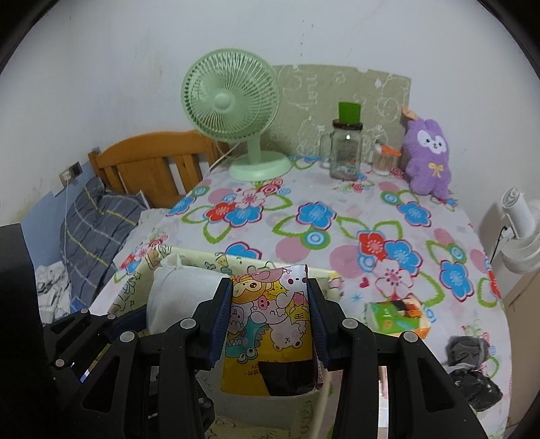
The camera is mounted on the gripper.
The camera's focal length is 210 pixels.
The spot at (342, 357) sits 6.3cm from the camera.
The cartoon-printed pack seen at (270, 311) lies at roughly 10.2cm from the camera.
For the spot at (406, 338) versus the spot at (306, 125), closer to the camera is the spot at (406, 338).
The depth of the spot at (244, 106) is 35.1cm.
